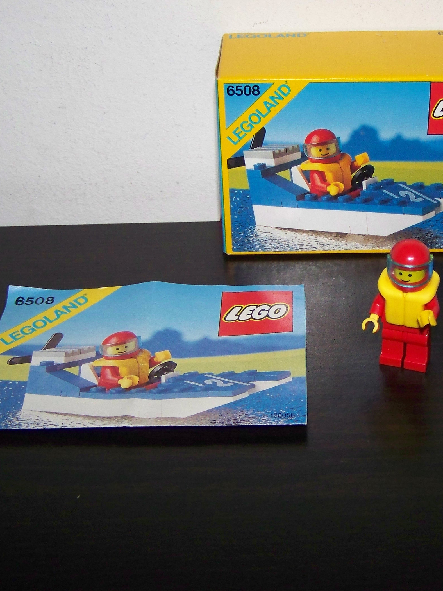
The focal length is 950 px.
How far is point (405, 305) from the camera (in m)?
0.291
